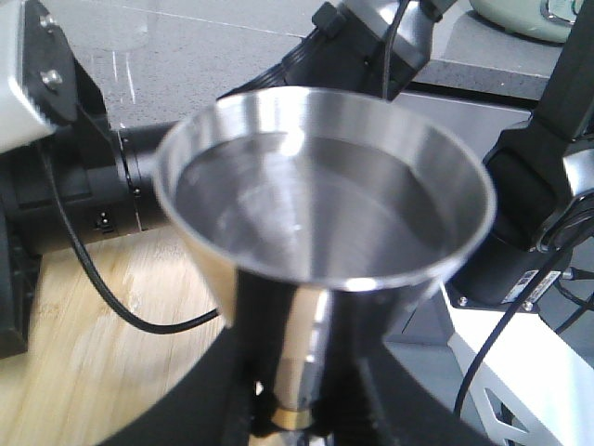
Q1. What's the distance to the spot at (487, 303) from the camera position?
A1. 46.3 cm

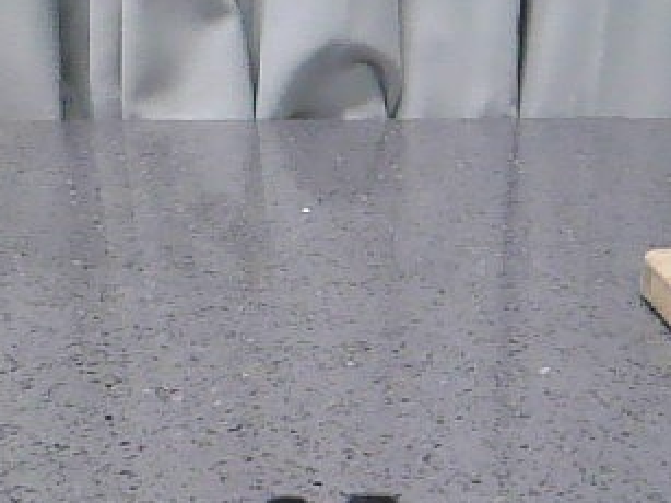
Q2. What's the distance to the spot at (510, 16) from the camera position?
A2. 72.4 cm

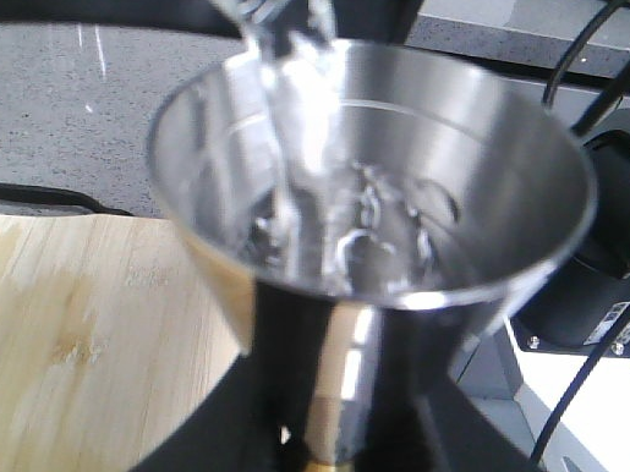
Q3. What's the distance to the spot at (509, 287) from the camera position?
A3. 6.1 cm

